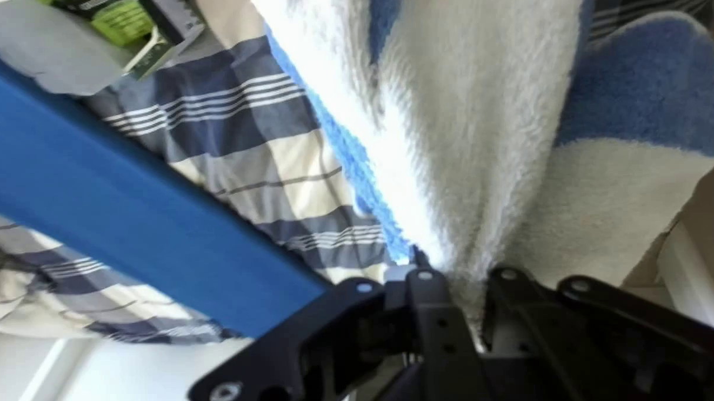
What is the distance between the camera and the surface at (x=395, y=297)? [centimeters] Roughly 12.4 centimeters.
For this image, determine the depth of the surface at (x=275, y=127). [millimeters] Roughly 608 millimeters.
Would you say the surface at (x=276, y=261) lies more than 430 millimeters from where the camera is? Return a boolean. True
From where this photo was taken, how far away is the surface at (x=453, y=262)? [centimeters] Roughly 13.5 centimeters.
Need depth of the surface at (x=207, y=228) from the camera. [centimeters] Roughly 83.8 centimeters.
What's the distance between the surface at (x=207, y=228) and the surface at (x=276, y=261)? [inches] Roughly 6.0 inches.
